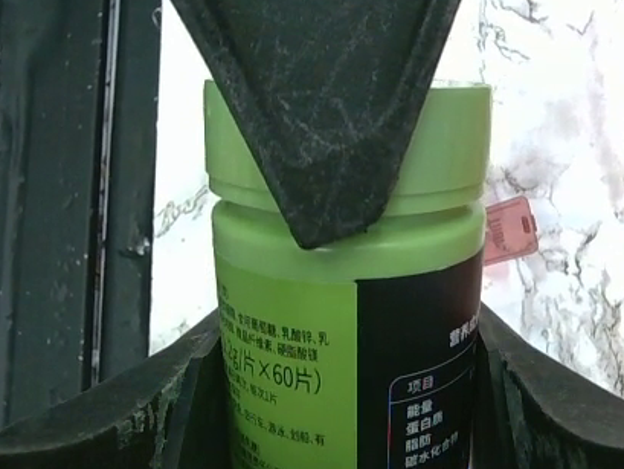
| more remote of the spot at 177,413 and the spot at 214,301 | The spot at 214,301. |
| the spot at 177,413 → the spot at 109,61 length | 0.33m. |
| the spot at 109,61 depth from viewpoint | 0.38m. |
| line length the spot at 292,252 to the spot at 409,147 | 0.02m. |
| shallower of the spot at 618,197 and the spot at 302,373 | The spot at 302,373. |
